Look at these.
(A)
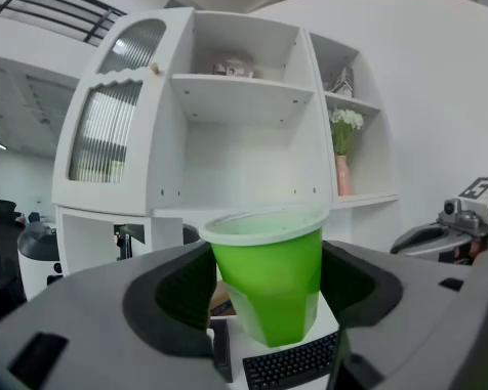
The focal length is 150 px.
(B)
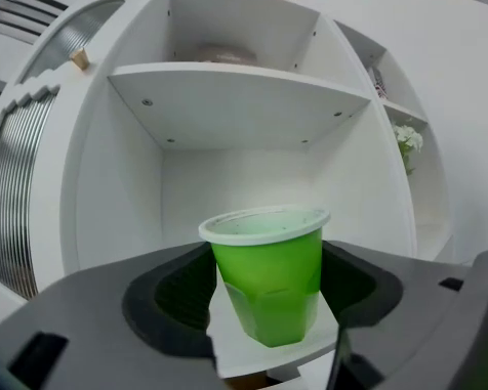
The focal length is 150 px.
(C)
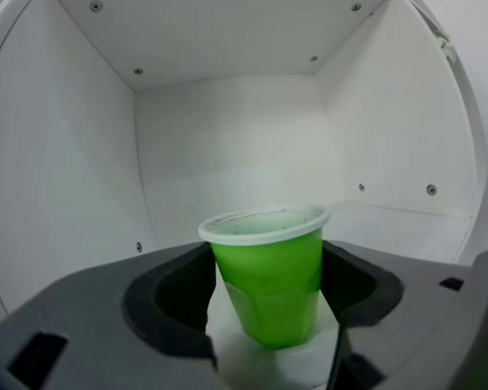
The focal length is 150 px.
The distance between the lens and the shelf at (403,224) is 0.14 metres.
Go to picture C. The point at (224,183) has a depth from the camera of 0.27 metres.
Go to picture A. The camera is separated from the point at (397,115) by 0.32 metres.
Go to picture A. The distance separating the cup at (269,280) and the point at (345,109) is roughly 0.53 metres.
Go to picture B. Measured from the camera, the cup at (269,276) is 0.06 metres away.
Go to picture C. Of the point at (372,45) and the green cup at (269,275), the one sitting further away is the point at (372,45).
